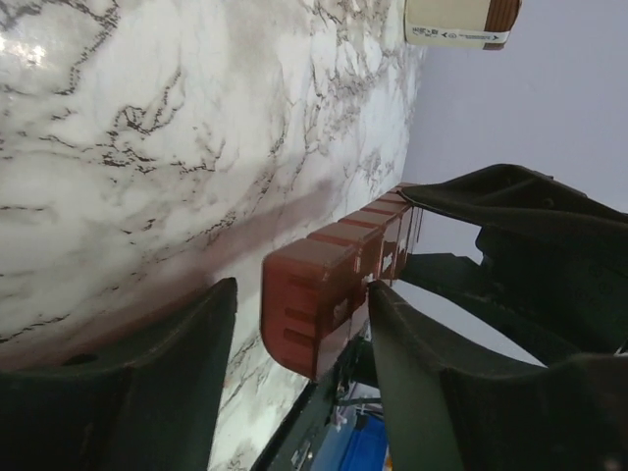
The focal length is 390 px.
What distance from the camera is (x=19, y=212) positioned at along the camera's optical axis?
0.238 ft

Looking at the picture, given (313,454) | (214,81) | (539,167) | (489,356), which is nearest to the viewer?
(489,356)

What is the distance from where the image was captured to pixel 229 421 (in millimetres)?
194

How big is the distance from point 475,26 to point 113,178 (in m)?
0.419

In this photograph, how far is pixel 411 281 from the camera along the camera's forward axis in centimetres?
22.3

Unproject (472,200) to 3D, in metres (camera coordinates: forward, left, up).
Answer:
(0.206, -0.084, 0.021)

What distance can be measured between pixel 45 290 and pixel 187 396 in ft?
0.135

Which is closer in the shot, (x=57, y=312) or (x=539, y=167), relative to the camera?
(x=57, y=312)

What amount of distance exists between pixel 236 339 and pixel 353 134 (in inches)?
7.75

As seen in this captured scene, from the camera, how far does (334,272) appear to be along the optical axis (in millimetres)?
115

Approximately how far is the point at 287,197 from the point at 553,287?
0.158 metres

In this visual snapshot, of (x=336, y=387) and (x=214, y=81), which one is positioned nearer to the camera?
(x=214, y=81)

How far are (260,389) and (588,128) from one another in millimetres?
745

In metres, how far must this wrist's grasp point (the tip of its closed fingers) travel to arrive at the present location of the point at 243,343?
0.062

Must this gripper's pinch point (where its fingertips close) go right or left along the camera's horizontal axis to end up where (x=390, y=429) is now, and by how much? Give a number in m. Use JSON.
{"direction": "right", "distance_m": 0.026}

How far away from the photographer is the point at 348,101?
10.89 inches

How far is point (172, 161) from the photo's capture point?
0.111 metres

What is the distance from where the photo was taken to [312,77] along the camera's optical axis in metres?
0.200

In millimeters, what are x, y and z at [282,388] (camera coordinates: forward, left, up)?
(275, 25, -106)

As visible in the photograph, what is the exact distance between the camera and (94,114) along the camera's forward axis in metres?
0.083

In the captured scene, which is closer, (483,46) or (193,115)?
(193,115)

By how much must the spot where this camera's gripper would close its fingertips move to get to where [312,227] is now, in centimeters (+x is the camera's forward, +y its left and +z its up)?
(11.0, -0.4, 2.7)

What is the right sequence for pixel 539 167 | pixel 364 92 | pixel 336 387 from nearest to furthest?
pixel 364 92
pixel 336 387
pixel 539 167

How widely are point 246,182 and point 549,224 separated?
0.148 metres

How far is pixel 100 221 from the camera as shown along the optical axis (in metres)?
0.091

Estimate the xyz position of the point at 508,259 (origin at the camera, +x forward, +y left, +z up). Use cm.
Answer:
(24.1, -12.1, -1.2)

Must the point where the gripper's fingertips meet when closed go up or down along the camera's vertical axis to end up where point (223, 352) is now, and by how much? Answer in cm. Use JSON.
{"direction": "down", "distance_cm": 2.0}
